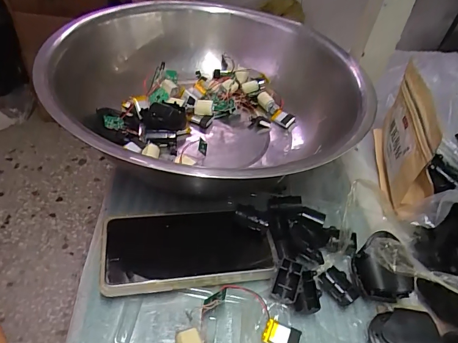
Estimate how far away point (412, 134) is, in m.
0.409
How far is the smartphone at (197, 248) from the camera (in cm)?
34.9
